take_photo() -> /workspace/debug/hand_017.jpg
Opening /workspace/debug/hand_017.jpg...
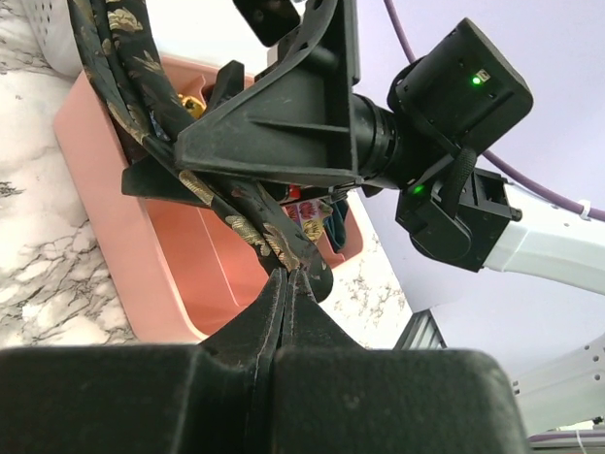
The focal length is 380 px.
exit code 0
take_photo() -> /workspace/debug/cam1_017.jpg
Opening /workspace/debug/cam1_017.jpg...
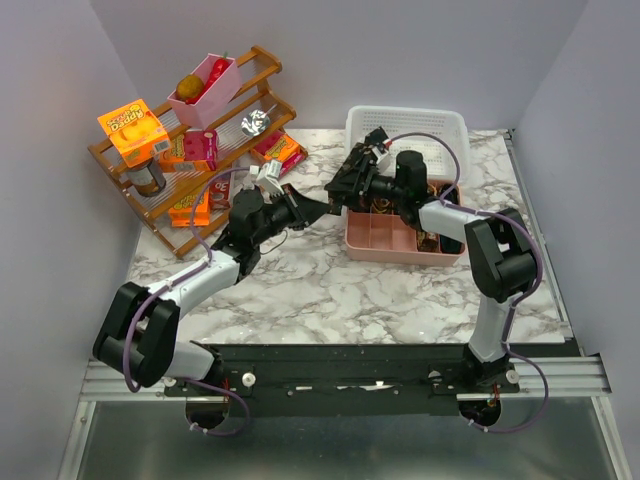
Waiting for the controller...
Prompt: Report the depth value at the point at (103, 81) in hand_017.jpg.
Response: about 188 millimetres

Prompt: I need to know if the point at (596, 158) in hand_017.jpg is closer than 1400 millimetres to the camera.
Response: yep

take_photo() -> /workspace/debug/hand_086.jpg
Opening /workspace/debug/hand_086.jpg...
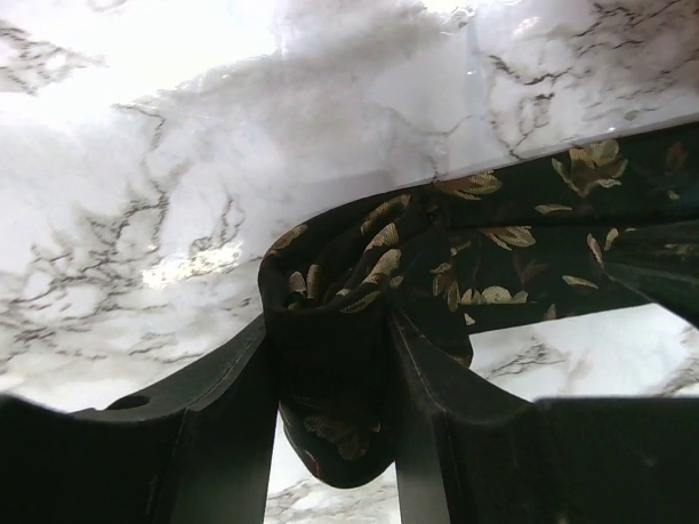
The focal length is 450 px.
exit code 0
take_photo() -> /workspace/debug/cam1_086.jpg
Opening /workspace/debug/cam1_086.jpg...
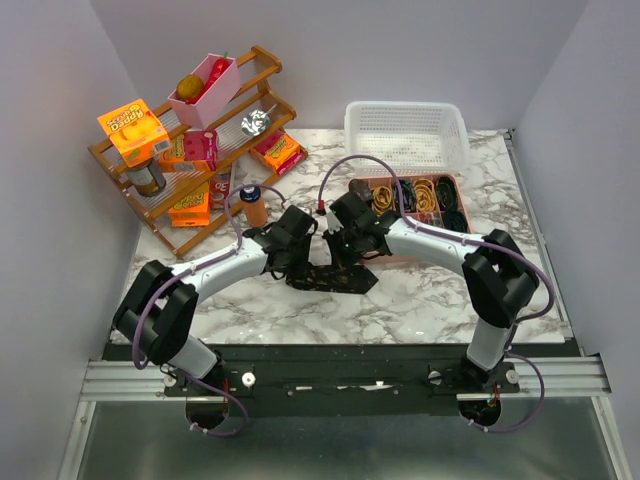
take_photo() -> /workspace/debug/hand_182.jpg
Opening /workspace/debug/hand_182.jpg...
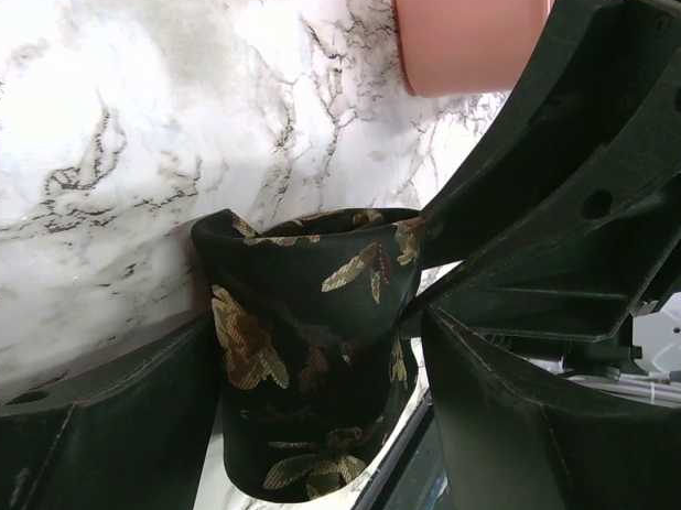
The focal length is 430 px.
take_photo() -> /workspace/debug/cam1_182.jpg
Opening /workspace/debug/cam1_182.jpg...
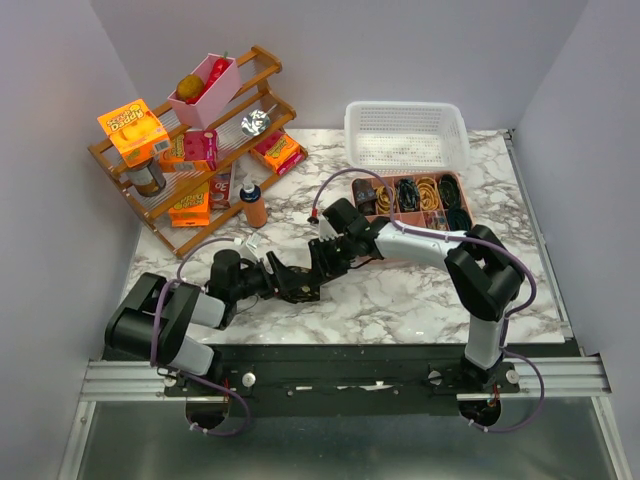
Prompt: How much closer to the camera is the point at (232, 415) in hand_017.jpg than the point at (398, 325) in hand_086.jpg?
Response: 71 millimetres

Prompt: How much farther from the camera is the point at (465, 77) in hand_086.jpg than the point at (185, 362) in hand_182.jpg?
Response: 50 millimetres

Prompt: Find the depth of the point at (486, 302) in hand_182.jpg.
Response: about 156 millimetres

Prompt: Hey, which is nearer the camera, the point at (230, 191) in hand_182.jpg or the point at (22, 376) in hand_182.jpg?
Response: the point at (22, 376) in hand_182.jpg

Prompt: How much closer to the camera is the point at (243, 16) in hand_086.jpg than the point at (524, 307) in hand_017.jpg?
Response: 566 millimetres

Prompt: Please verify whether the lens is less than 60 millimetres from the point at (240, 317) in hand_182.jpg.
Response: nope

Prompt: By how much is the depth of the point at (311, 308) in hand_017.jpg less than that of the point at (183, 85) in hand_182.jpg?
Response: 36 millimetres

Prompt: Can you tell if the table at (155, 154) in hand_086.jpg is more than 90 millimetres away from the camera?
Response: yep

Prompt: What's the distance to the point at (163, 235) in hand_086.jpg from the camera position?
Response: about 170 millimetres

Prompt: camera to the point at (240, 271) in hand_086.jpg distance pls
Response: about 179 millimetres

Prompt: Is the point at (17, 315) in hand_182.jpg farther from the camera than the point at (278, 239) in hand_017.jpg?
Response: nope

